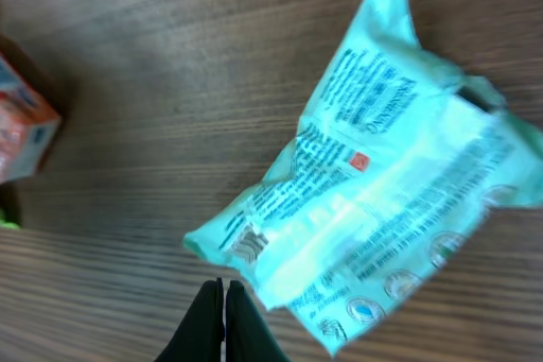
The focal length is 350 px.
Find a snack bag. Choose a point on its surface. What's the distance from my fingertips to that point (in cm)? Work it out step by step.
Where the fingertips would meet: at (222, 296), depth ≈ 9.5 cm
Snack bag: at (412, 154), depth ≈ 10.3 cm
Forward = object depth - fingertip depth = 10.3 - 9.5 = 0.8 cm
Right of the fingertips ≈ 5.7 cm
Down from the fingertips ≈ -4.0 cm
Distance = √(forward² + right² + down²) = √(0.8² + 5.7² + (-4.0)²) = 7.0 cm
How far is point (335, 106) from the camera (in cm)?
10.9
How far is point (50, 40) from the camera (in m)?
0.189
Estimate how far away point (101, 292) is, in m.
0.226
